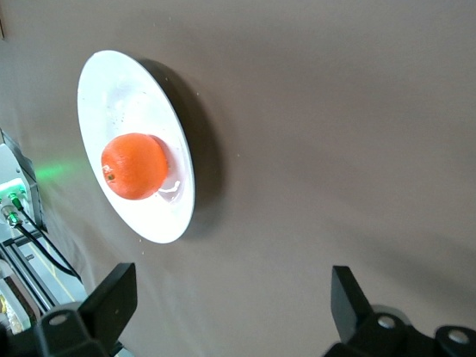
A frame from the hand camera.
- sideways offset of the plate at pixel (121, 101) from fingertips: 0.145 metres left.
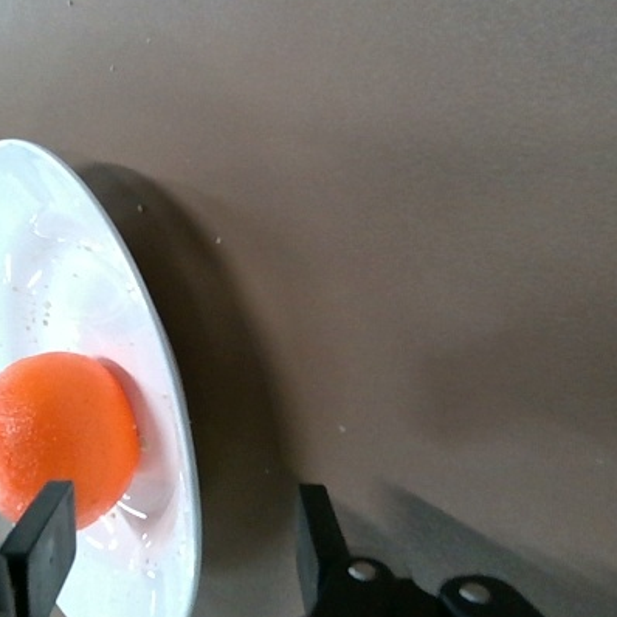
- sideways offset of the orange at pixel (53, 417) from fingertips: 0.053 metres left.
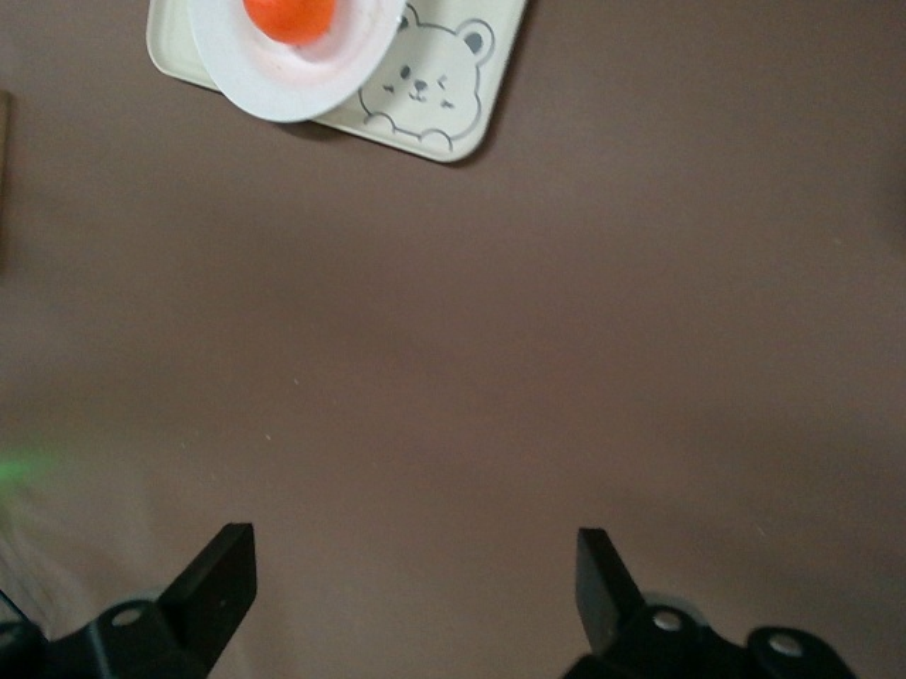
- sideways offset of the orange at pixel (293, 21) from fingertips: 0.117 metres left.
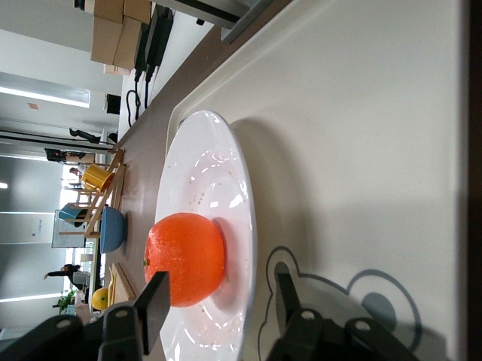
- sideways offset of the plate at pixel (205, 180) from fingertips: 0.023 metres left.
